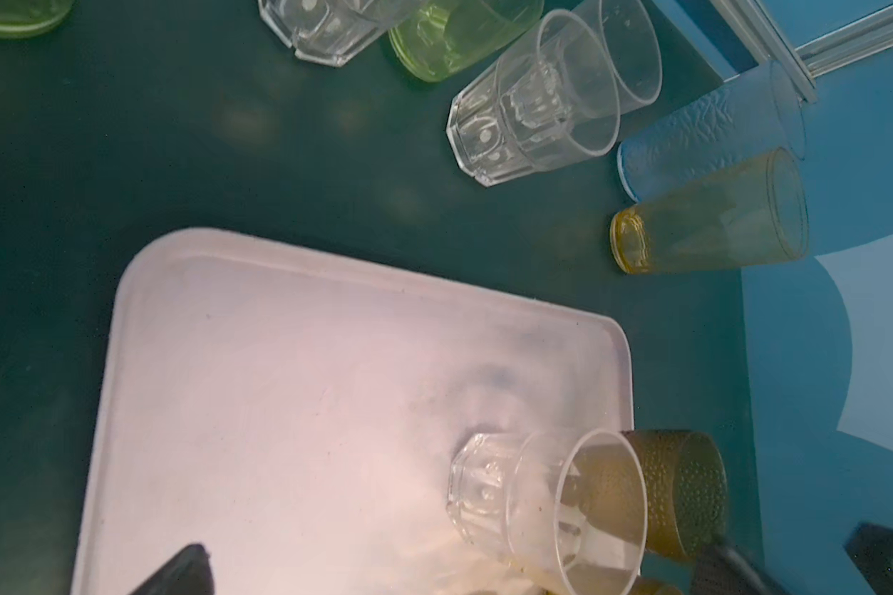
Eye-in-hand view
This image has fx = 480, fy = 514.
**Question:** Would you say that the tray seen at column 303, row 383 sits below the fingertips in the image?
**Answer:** No.

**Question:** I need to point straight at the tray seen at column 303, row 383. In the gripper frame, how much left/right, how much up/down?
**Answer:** Left by 76 millimetres; down by 69 millimetres.

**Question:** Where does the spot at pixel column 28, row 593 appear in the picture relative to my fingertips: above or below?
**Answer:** Below.

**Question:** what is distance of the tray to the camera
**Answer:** 242 millimetres.

